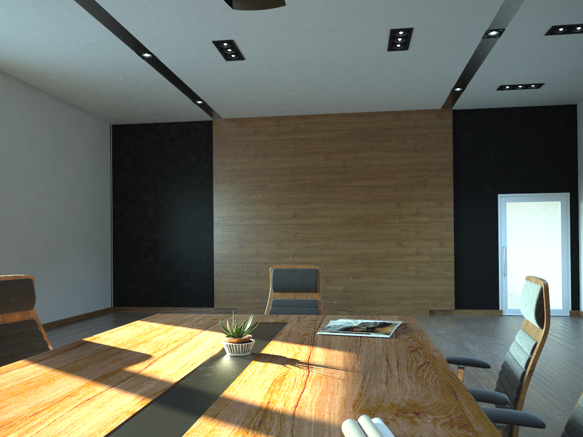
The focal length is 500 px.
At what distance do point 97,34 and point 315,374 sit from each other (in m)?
5.37

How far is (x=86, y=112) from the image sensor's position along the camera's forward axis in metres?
9.12

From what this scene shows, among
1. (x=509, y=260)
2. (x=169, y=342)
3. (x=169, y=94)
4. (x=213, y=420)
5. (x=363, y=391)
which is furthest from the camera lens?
(x=509, y=260)

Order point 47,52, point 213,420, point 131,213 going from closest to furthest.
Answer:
point 213,420 → point 47,52 → point 131,213

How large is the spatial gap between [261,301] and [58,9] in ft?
19.2

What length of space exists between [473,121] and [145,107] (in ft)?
19.2

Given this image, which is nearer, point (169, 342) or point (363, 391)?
point (363, 391)

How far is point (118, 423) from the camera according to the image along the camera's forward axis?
54.0 inches

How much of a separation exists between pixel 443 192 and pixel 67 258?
261 inches

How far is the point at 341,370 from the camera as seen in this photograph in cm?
192

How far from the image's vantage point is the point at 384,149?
9188mm

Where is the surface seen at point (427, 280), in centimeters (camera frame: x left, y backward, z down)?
(-244, -907, 70)

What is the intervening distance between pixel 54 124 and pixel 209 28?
12.8 feet

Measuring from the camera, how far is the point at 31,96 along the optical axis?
7598mm

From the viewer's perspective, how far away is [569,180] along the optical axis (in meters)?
8.85

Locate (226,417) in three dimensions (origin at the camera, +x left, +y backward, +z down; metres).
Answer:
(0.18, -1.40, 0.49)

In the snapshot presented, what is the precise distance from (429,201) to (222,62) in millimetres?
4471

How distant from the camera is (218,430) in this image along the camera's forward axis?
131 centimetres

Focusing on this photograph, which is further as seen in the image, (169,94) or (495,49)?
(169,94)

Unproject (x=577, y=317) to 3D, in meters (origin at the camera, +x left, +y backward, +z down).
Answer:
(-4.93, -8.69, 1.30)

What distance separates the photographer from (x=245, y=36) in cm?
587

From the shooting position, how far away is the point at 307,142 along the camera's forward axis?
30.8ft
